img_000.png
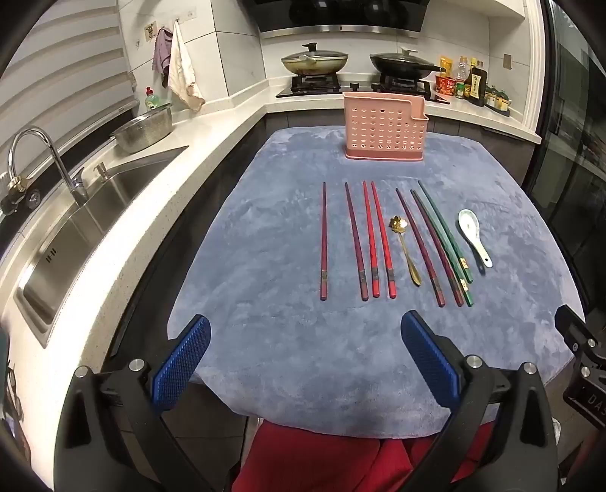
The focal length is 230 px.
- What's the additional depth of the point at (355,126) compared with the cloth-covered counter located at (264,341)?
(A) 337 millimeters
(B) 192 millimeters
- (B)
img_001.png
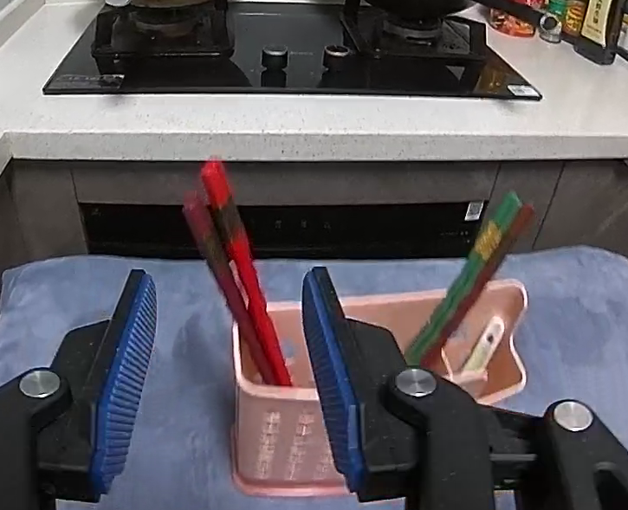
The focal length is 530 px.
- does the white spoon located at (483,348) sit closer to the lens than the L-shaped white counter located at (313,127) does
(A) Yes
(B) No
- (A)
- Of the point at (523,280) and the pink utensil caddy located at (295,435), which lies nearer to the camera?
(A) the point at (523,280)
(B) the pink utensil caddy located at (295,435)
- (B)
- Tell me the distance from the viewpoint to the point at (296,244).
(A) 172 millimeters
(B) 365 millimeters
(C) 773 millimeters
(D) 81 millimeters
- (C)
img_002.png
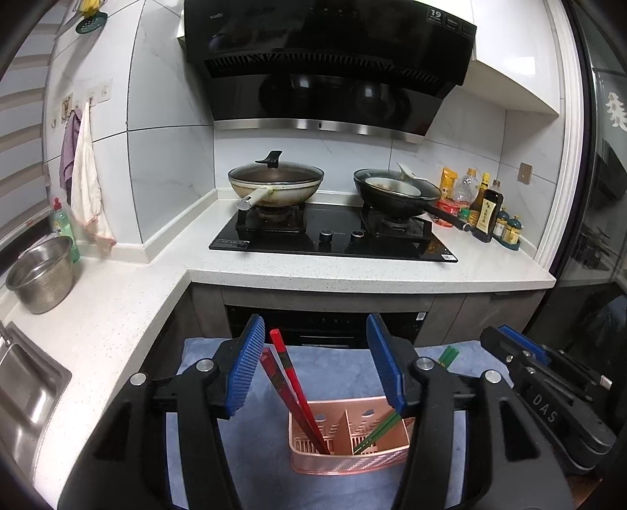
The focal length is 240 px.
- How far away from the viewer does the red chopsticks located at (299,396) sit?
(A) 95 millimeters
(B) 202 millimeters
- (B)
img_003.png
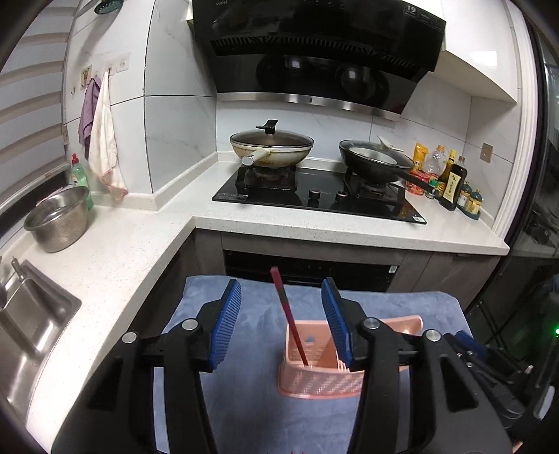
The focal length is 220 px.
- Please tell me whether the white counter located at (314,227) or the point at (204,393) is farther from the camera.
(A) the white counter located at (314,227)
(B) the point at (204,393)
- (A)
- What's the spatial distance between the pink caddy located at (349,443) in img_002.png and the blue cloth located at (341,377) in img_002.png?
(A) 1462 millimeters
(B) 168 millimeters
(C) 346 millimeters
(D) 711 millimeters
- (B)
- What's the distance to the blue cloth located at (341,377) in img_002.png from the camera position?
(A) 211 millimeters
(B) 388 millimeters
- (B)
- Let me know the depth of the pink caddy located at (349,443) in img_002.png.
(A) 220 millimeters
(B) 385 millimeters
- (A)
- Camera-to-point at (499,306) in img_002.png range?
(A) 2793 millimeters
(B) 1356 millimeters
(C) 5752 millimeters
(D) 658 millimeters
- (D)
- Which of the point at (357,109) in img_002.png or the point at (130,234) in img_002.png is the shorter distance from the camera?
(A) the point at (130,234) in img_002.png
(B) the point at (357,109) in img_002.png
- (A)
